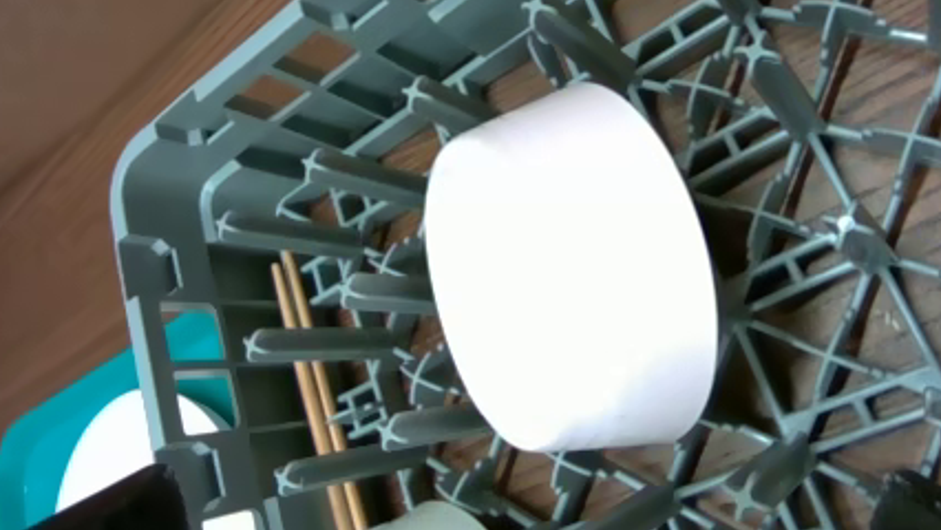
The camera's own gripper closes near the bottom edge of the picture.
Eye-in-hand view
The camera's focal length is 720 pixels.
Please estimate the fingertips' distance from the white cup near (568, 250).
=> I'd put it at 11.8 centimeters.
